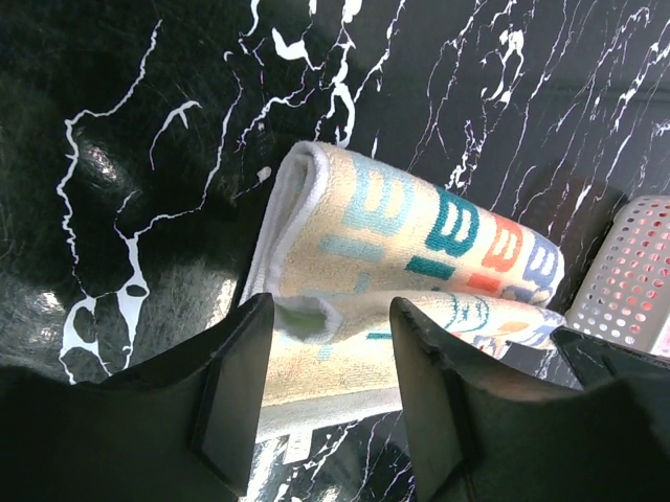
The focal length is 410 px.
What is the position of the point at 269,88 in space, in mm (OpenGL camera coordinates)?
(-25, 63, -154)

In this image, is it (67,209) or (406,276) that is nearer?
(67,209)

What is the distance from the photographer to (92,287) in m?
0.139

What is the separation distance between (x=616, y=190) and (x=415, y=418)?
42.1cm

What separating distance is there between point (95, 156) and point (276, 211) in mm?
64

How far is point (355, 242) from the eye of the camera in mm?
172

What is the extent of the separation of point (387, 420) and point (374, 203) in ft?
0.622

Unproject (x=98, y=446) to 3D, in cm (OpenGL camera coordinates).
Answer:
(-2.8, -2.2, -4.7)

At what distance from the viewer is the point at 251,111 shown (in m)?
0.152

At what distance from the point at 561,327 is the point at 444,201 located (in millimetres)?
178

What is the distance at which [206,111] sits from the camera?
0.468 ft

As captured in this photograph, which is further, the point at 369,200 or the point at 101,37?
the point at 369,200

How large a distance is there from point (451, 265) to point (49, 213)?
183mm

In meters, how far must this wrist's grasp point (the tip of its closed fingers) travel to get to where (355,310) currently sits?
0.012

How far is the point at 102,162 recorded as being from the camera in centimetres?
12.8

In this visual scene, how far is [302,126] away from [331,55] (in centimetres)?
3.0

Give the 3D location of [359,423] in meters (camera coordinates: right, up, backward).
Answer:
(0.015, -0.112, -0.270)

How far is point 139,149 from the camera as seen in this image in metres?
0.134

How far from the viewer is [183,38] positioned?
130 millimetres

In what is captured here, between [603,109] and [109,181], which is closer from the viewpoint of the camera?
[109,181]

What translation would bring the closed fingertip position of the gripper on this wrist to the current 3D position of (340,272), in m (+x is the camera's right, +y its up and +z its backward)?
(0.004, 0.012, -0.030)

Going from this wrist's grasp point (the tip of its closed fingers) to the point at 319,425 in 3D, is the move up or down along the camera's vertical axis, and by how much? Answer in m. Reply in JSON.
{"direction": "down", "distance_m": 0.066}

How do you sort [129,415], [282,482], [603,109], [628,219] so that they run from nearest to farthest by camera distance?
[129,415] → [282,482] → [603,109] → [628,219]

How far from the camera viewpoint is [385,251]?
0.615 feet

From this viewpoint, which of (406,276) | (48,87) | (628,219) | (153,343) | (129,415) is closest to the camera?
(129,415)

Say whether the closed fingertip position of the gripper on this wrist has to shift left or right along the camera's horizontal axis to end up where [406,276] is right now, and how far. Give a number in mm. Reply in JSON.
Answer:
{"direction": "right", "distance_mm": 38}

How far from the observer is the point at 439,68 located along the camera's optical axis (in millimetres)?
204
